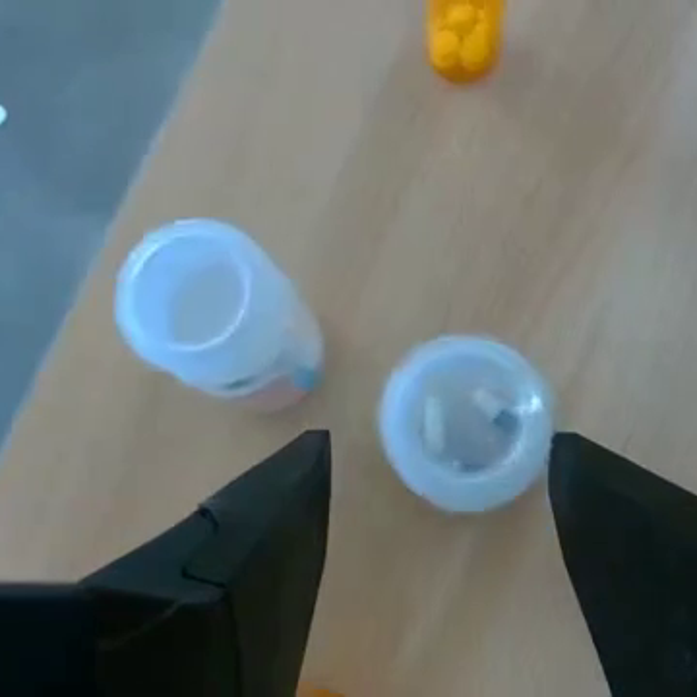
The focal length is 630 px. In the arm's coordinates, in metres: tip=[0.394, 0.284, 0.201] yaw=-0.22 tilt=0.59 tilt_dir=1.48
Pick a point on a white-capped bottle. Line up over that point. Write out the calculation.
White-capped bottle: at (465, 421)
Going straight down, the gripper lands at: (454, 477)
Offset right in the picture ≈ 0.004 m
Offset up in the picture ≈ 0.015 m
Picture right, in the arm's axes = (cos(yaw), sin(yaw)) = (cos(-0.22), sin(-0.22)) = (0.976, -0.218)
Picture up, in the arm's axes = (-sin(yaw), cos(yaw)) = (0.218, 0.976)
Move = offset right × picture right + offset up × picture up = 0.004 × (0.976, -0.218) + 0.015 × (0.218, 0.976) = (0.007, 0.014) m
Target = tip + move = (0.394, 0.284) + (0.007, 0.014) = (0.401, 0.298) m
Distance to move = √(0.007² + 0.014²) = 0.016 m
Lined up before moving (within 0.02 m)? 0.016 < 0.02, so yes
